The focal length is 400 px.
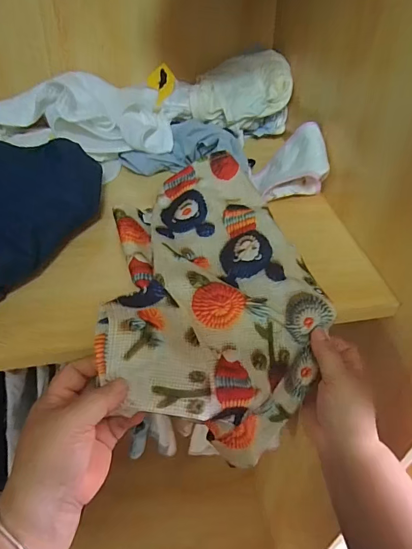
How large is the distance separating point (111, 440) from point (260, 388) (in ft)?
0.476

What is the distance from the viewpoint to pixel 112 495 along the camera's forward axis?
3.892 feet

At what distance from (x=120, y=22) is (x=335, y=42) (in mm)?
366

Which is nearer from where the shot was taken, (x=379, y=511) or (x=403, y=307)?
(x=379, y=511)

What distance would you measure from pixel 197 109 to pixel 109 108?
141 millimetres

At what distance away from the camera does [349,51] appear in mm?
458

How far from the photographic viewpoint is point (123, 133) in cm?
60.6

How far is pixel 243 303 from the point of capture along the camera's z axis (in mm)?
388

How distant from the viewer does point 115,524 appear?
1180 millimetres

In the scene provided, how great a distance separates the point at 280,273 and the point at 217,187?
0.149m

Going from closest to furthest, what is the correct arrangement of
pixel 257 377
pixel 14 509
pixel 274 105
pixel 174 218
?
pixel 14 509 < pixel 257 377 < pixel 174 218 < pixel 274 105

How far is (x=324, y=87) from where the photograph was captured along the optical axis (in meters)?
0.534

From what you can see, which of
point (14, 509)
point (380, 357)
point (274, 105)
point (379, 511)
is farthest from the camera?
point (274, 105)

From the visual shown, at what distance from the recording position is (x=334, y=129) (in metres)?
0.518

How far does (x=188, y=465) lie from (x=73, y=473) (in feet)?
3.532

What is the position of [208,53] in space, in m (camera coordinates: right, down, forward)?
(0.005, -0.386, 0.698)

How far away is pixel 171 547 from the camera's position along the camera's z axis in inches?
47.59

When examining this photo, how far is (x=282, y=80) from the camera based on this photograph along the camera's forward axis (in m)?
0.619

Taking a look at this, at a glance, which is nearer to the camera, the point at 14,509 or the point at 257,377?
the point at 14,509

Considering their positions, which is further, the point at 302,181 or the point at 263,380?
the point at 302,181

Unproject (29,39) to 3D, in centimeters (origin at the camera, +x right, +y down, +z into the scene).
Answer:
(-28.4, -37.7, 64.2)

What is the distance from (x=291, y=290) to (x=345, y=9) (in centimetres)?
32.7

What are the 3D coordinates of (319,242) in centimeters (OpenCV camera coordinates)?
(14.4, -4.1, 51.0)
